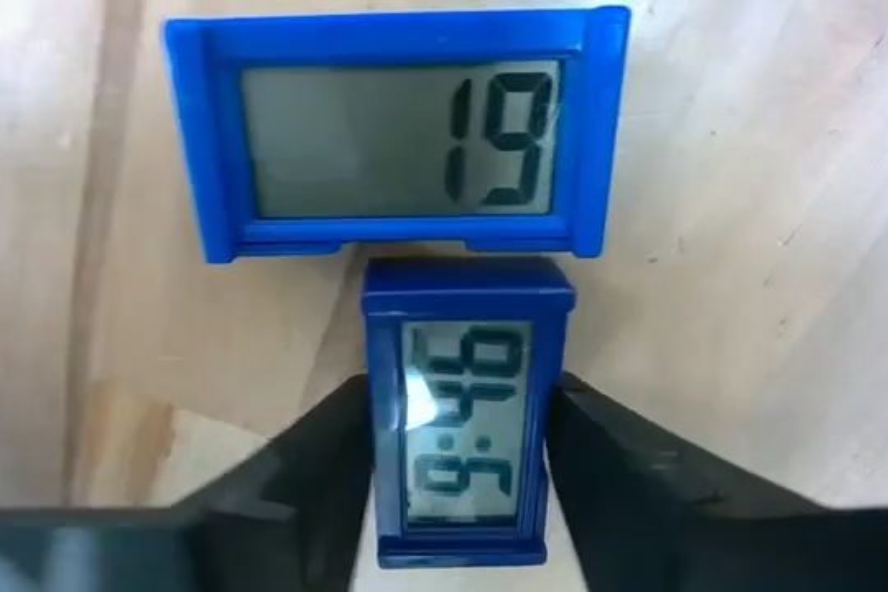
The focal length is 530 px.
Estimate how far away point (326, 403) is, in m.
0.09
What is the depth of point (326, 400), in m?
0.09
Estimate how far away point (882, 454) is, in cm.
11.3
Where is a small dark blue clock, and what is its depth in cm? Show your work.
Pixel: (467, 314)
Edge pixels: (372, 412), (546, 412)
Size in the image = 546 - 372 = 174 px
Physical size ≈ 3.0 cm
Distance from the camera = focal length · physical size / size in the image = 530 · 3.0 / 174 = 9.1 cm
